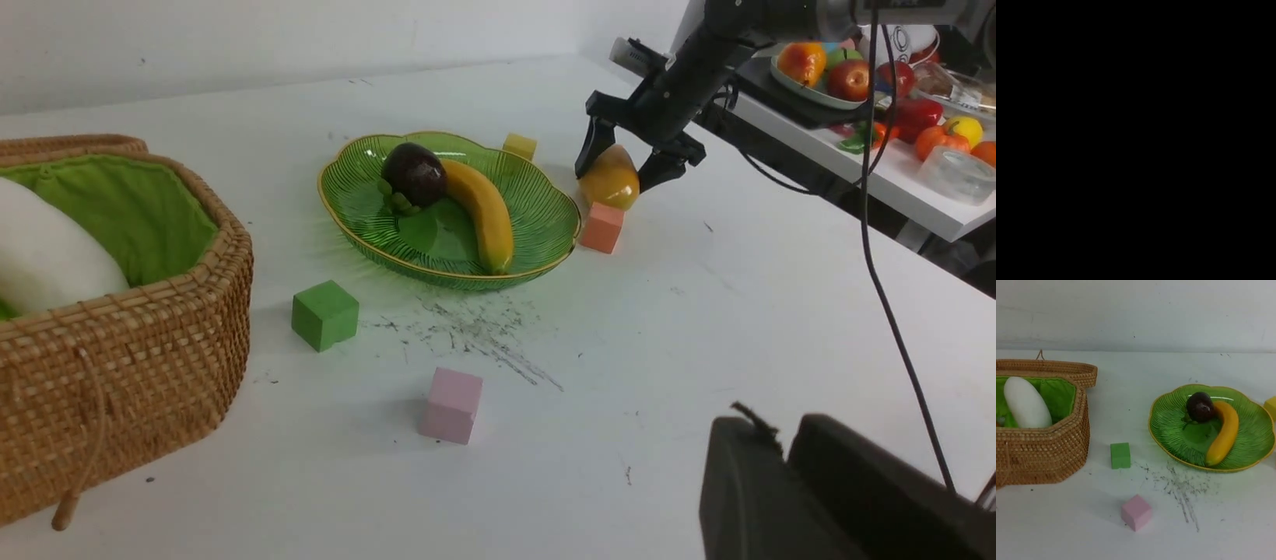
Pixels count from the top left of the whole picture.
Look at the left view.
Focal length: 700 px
(1) Give the depth of point (121, 219) relative to the camera. Answer in millimeters. Digits only.
Solution: 471
(2) How far is point (533, 365) away from the mango at pixel (610, 180) (millimeters)? Digits only.
Solution: 247
(3) How far is the mango at pixel (610, 180) from where the picture was taken (millimeters)? Digits only.
Solution: 740
(4) How far is point (27, 218) from where the picture was taken (millimeters)? Digits only.
Solution: 386
(5) Let me know how far beyond point (533, 365) point (264, 163) sits along the viewing direction. Answer in millimeters. Digits only.
Solution: 138
(6) So how far away from us is point (487, 334) in this picture (millimeters)? Digits only.
Solution: 610
